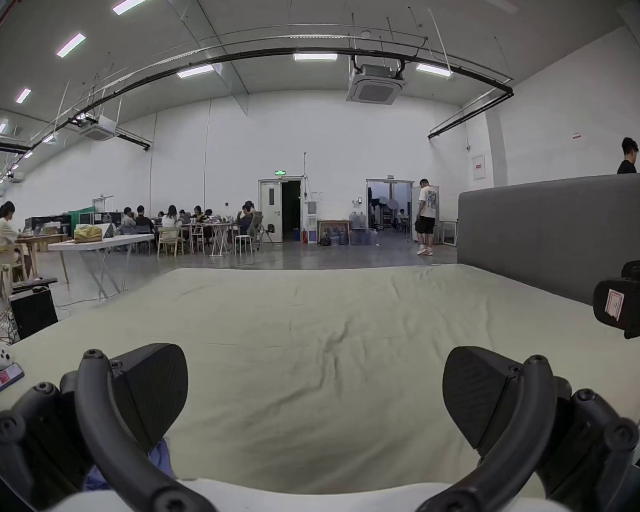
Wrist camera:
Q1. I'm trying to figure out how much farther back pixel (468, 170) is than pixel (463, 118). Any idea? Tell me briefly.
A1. Close to 2.47 m.

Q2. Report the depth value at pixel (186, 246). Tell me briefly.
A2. Looks like 5.35 m.

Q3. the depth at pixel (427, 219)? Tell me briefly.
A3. Roughly 5.21 m from the viewpoint.

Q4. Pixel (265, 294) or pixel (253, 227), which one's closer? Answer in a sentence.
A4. The nearer one is pixel (265, 294).

